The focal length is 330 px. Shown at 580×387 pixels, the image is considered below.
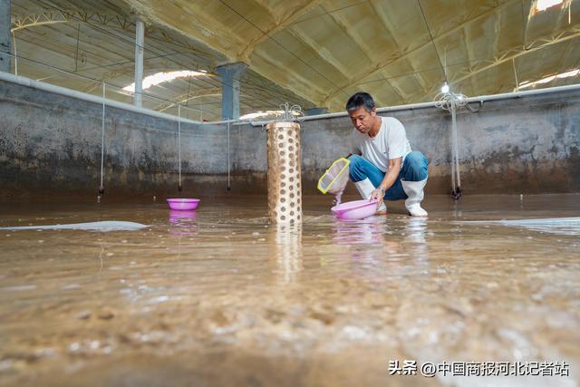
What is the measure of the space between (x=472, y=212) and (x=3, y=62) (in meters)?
7.05

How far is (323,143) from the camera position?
605 centimetres

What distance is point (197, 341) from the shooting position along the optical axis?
13.4 inches

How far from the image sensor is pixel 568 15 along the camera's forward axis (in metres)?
11.1

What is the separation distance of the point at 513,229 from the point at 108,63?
45.7 feet

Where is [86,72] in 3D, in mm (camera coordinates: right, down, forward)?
(-7797, -4619, 12734)

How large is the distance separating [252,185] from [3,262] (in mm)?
5842

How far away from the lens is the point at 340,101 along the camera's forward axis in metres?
14.1

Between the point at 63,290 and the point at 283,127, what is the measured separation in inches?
55.9

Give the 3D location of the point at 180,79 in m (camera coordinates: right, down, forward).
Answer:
(-4.39, -4.59, 13.35)

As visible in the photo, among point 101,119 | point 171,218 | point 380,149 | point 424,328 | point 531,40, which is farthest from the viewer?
point 531,40

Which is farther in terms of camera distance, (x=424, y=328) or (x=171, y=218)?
(x=171, y=218)

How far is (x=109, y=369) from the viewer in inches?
11.2

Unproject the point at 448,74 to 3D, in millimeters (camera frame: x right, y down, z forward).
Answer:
(6715, -5041, 14109)

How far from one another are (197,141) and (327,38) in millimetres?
5710

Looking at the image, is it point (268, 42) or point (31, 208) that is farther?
point (268, 42)

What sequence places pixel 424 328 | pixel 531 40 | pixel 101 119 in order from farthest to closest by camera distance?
pixel 531 40 > pixel 101 119 > pixel 424 328

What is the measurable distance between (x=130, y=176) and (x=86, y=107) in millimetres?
1208

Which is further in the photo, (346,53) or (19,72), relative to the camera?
(19,72)

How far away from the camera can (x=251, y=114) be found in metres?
16.8

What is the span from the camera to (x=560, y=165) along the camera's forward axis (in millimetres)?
4641

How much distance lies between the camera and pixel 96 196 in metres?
4.91

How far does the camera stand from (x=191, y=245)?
1037 mm
